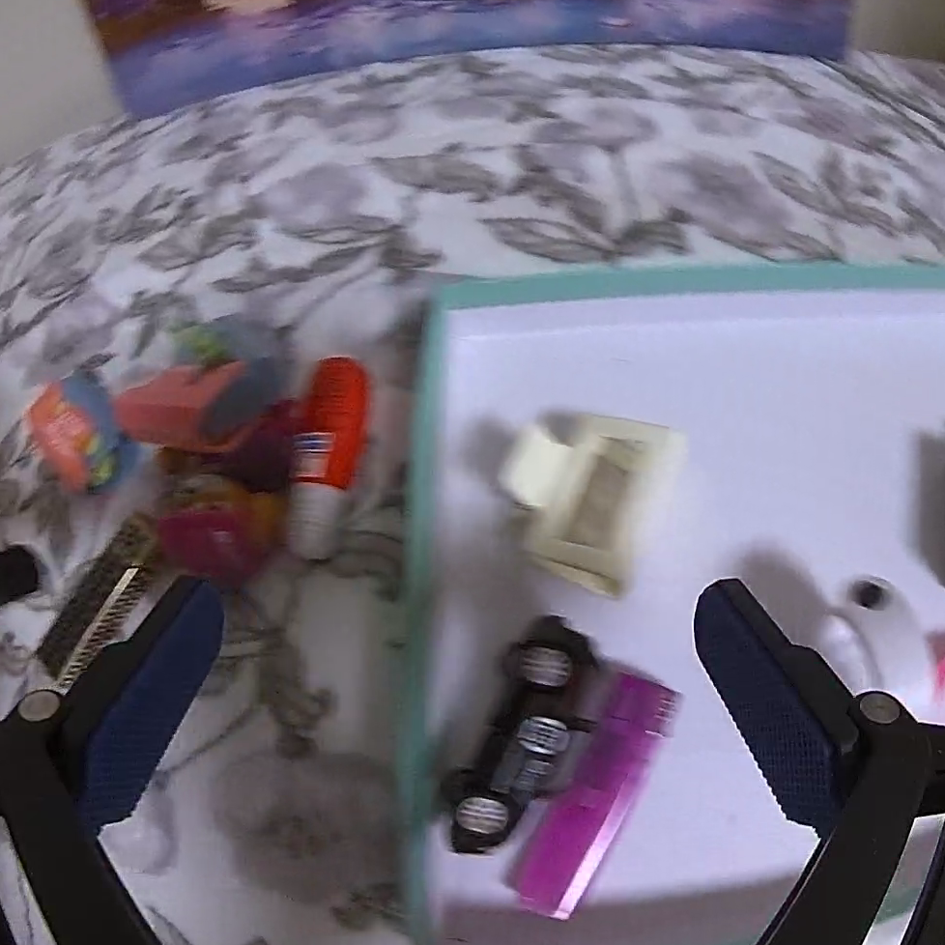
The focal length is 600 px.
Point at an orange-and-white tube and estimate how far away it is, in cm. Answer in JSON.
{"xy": [332, 442], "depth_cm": 20.8}
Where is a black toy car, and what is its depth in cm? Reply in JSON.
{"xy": [552, 664], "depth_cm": 14.4}
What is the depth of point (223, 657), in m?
0.192
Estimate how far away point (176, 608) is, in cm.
9.0
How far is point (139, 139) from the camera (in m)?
0.404
